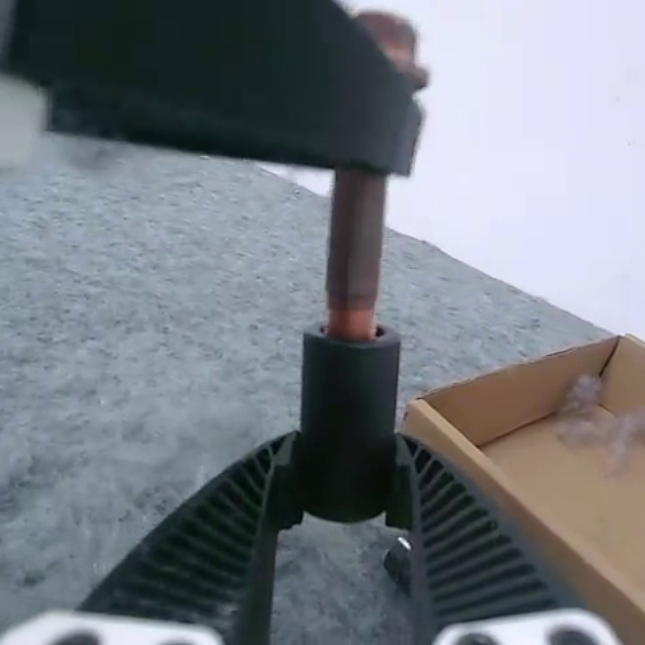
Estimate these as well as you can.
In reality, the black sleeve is two centimetres wide.
